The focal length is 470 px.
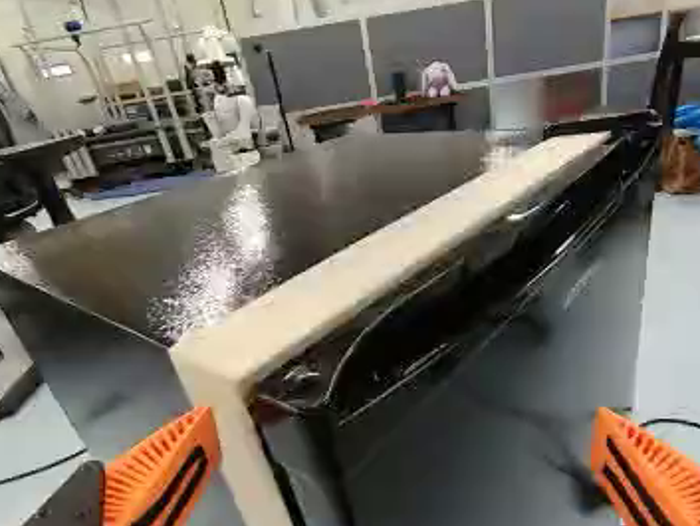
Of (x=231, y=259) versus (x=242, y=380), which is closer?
(x=242, y=380)

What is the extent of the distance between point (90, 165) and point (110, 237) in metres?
6.072

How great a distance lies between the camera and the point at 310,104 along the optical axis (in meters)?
3.471

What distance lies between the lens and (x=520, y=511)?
0.963ft

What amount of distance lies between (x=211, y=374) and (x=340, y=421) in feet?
0.180

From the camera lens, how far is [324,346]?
0.179 m

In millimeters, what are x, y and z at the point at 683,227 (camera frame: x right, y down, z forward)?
(1612, -175, 2144)

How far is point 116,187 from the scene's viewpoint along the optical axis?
5.838m

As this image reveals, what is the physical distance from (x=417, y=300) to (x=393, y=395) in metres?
0.046

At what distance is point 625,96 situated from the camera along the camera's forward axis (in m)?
3.519

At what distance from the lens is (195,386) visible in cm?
19.6

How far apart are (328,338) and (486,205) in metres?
0.159

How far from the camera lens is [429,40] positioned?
3406 mm

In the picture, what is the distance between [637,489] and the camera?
13.0 centimetres

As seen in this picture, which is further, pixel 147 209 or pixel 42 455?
pixel 42 455

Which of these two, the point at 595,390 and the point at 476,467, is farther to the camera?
the point at 595,390

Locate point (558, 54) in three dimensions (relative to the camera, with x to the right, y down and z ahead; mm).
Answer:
(1509, -1488, 3432)

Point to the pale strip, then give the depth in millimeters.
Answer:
(385, 263), 234 millimeters
